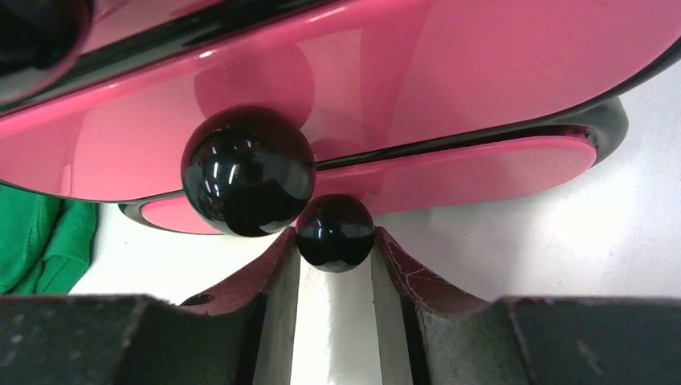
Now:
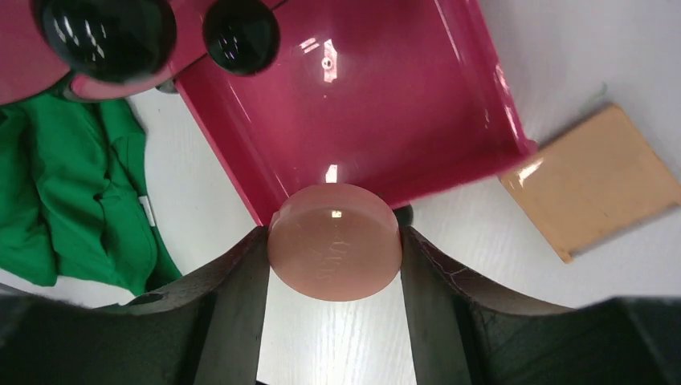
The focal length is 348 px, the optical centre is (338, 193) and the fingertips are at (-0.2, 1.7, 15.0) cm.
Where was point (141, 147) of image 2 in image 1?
[74, 278]
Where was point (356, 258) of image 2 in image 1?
out of view
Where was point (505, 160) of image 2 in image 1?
out of view
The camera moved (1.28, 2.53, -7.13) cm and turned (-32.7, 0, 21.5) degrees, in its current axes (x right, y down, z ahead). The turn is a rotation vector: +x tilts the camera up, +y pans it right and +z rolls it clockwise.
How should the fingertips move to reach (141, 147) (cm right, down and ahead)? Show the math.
Same point in image 1: (74, 278)
Lens distortion: small
With the camera's turn undone = (74, 278) rotated by (32.7, 0, -21.5) degrees = (98, 168)
Parallax in x = 98 − 141 = -43 px
Pixels from centre = 98 − 338 = -240 px
Depth = (focal length × move right − pixels from centre × move ahead) ÷ parallax = (348 × 1.28 − (-240) × (-7.13)) ÷ (-43) = (445.44 − 1711.2) ÷ (-43) = -1265.76 ÷ (-43) = 29.4 cm
Right of the camera = (x − centre x) × depth ÷ focal length = (141 − 338) × 29.4 ÷ 348 = -16.6 cm
Down from the camera = (y − centre y) × depth ÷ focal length = (147 − 193) × 29.4 ÷ 348 = -3.9 cm
Offset = (right, down, depth) − fingertips = (-16.6, -3.9, 29.4) − (-0.2, 1.7, 15.0) = (-16.4, -5.6, 14.4) cm
Would closing now pinch that exact spot? no
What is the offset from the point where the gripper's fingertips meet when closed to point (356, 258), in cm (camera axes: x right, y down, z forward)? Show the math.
Same point in image 1: out of view, so can't triangulate
Estimated depth ≈ 13.7 cm
Right of the camera = (x − centre x) × depth ÷ focal length = (356 − 338) × 13.7 ÷ 348 = 0.7 cm
Down from the camera = (y − centre y) × depth ÷ focal length = (258 − 193) × 13.7 ÷ 348 = 2.6 cm
Offset = (right, down, depth) − fingertips = (0.7, 2.6, 13.7) − (-0.2, 1.7, 15.0) = (0.9, 0.9, -1.3) cm
Would closing now pinch that exact spot? yes
